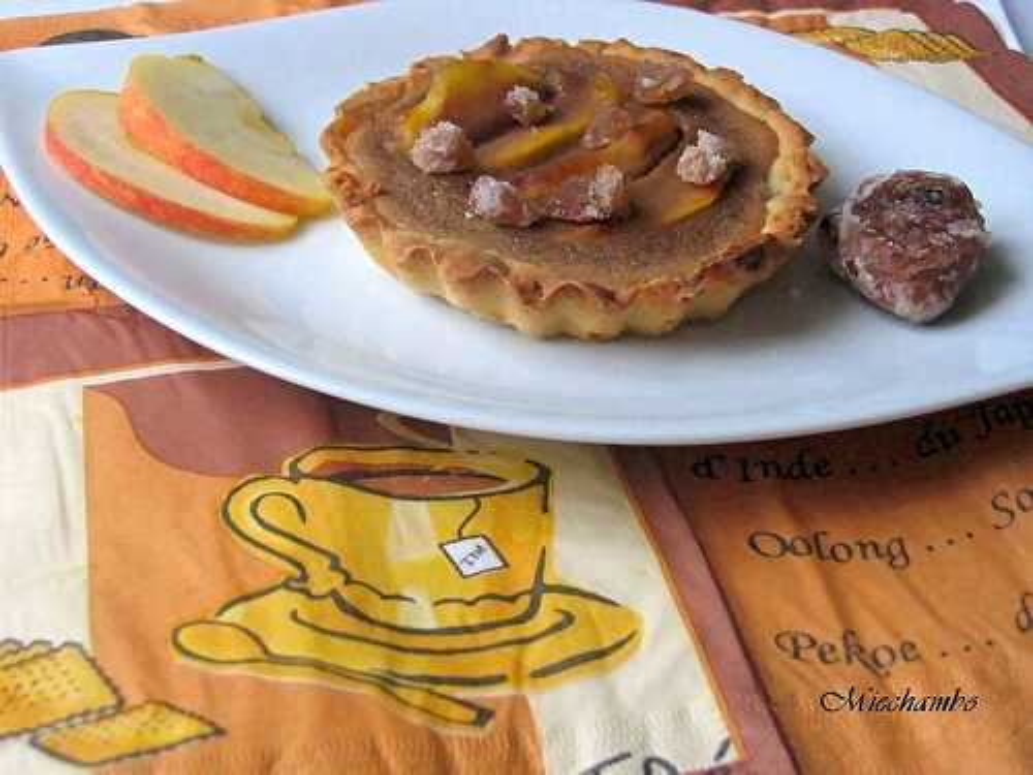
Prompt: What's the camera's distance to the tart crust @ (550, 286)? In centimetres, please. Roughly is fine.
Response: 40

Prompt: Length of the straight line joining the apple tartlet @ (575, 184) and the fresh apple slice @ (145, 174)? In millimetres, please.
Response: 95

